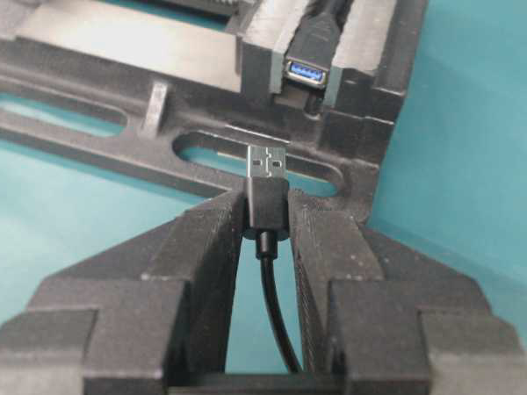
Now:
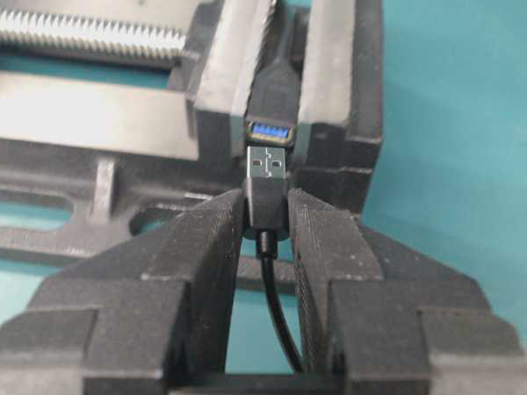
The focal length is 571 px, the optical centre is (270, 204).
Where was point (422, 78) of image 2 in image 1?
[464, 57]
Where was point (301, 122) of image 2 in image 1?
[334, 66]
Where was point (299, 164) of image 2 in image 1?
[329, 107]
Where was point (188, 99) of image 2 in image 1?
[238, 36]
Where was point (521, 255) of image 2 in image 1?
[523, 224]
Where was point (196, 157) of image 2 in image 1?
[238, 90]
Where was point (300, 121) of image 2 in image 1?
[334, 65]
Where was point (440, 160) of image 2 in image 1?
[465, 131]
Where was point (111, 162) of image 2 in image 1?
[164, 85]
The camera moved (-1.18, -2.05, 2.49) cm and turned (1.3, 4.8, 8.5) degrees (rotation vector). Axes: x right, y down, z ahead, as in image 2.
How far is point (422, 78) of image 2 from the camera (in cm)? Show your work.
Same point in image 1: (464, 57)
Lens distortion: small
Without the rotation = (464, 57) rotated by (-1.3, -4.8, -8.5) degrees = (389, 51)
Disparity in x = 389 - 422 = -33 px
Pixels from centre = 389 - 270 = 119 px
Depth = (focal length × move right - pixels from centre × move ahead) / disparity = (571 × (-1.18) - 119 × 2.49) / (-33) = (-673.78 - 296.31) / (-33) = -970.09 / (-33) = 29.4 cm
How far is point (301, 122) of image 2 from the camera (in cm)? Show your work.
Same point in image 1: (334, 66)
Lens distortion: small
Without the rotation = (334, 66) rotated by (-1.3, -4.8, -8.5) degrees = (266, 76)
Disparity in y = 76 - 122 = -46 px
Pixels from centre = 76 - 204 = -128 px
Depth = (focal length × move down - pixels from centre × move ahead) / disparity = (571 × (-2.05) - (-128) × 2.49) / (-46) = (-1170.55 - (-318.72)) / (-46) = -851.83 / (-46) = 18.5 cm
